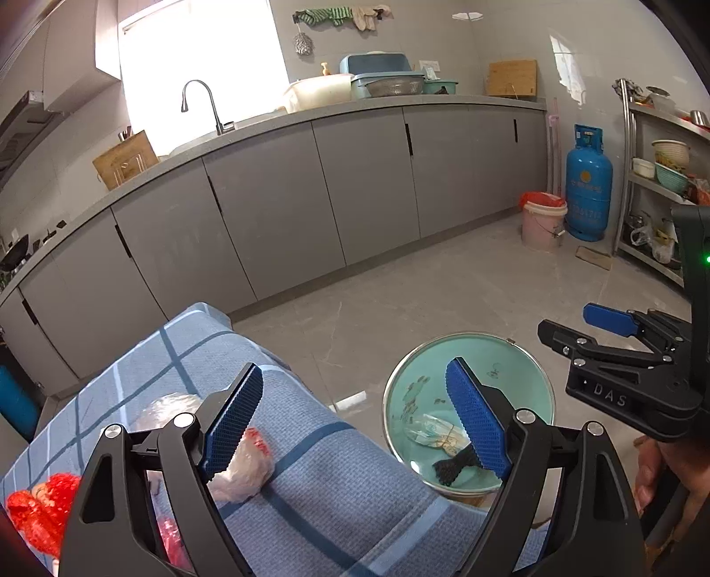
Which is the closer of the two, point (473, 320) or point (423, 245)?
Point (473, 320).
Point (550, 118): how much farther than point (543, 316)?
23.8 cm.
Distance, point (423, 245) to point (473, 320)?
56.6 cm.
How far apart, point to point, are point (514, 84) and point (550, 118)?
45.5 cm.
